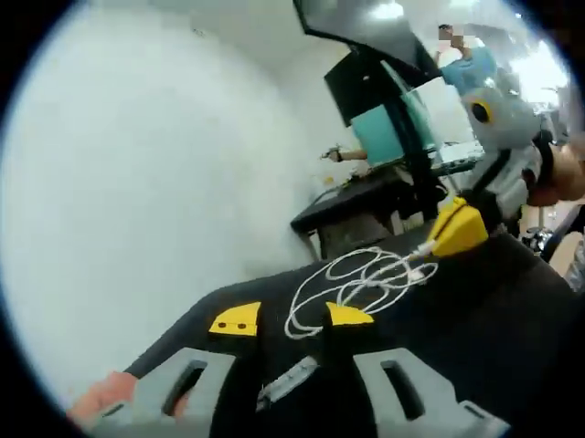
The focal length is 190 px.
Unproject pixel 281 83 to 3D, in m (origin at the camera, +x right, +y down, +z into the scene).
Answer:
(-0.191, -1.650, 1.916)

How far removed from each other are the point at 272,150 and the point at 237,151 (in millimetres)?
388

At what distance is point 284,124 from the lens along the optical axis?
1568 mm

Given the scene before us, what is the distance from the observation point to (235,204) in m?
0.758

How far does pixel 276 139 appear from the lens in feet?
4.308

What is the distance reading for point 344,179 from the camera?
1924 mm

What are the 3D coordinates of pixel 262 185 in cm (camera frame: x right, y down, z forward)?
(-18.1, -17.7, 98.3)

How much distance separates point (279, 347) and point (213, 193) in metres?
0.595

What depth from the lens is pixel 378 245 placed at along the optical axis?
35.5 centimetres

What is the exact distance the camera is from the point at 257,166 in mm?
985

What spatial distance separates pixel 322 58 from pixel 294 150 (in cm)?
141.4

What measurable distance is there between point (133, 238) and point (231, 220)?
399mm

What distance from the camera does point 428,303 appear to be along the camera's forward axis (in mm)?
159

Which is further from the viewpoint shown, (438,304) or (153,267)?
(153,267)

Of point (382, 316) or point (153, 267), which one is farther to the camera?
point (153, 267)

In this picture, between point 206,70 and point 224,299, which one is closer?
point 224,299

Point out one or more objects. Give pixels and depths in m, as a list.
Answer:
- teal panel [377, 134]: 0.779 m

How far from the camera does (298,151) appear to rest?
163.0 centimetres
